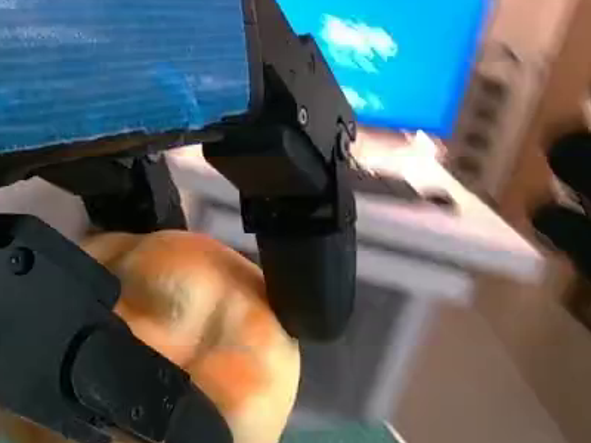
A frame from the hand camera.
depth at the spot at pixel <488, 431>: 187.2cm
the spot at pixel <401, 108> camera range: 121.1cm
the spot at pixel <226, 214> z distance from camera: 101.0cm
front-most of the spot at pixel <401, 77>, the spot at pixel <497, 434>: the spot at pixel <401, 77>
